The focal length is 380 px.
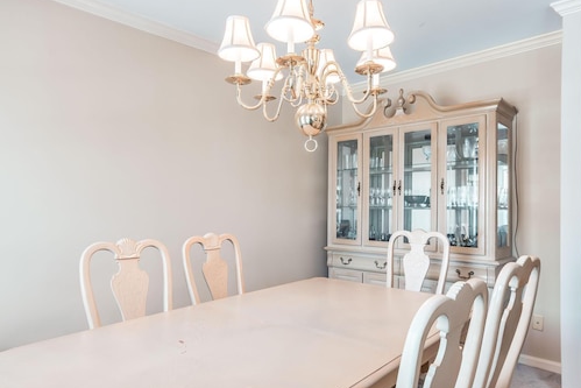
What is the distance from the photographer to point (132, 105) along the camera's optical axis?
96.8 inches

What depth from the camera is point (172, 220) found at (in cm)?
263

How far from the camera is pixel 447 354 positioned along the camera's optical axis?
2.73ft

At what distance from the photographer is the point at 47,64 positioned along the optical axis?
2.13 meters

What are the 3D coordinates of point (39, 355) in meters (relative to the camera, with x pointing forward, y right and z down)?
(1.19, -0.78, 0.50)

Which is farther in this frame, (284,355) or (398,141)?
(398,141)

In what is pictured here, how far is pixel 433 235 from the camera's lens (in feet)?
7.55

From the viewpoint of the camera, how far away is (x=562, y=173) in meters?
2.25

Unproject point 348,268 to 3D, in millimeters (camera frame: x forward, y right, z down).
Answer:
(3395, 520, 666)

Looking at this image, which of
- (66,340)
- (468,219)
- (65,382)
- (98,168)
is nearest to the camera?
(65,382)

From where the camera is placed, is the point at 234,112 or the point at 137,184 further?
the point at 234,112

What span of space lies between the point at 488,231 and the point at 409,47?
149 centimetres

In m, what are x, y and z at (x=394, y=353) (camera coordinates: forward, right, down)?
(1.17, 0.32, 0.49)

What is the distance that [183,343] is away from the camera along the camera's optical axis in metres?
1.28

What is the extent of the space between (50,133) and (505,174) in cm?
298

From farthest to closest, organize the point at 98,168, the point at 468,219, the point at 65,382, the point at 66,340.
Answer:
the point at 468,219 → the point at 98,168 → the point at 66,340 → the point at 65,382

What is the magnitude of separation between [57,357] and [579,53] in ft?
9.49

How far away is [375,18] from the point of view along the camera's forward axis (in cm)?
145

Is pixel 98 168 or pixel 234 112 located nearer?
pixel 98 168

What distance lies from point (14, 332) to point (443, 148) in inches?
115

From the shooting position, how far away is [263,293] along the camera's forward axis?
2.00 meters

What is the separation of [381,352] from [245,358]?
0.42m

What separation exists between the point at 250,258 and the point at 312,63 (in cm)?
185
